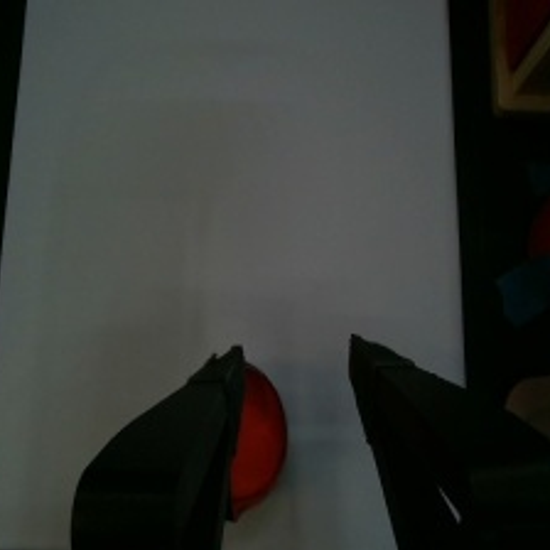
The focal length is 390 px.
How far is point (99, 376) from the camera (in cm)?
22.1
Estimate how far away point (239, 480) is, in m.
0.175
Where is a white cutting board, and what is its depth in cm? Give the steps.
Pixel: (234, 173)
Edges: (1, 266), (457, 284)
Apparent size = sqrt((457 - 1)**2 + (284 - 266)**2) = 456 px
Real size ~ 27.4 cm
Distance from the camera = focal length * real size / apparent size = 390 * 27.4 / 456 = 23.4 cm
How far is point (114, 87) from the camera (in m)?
0.245
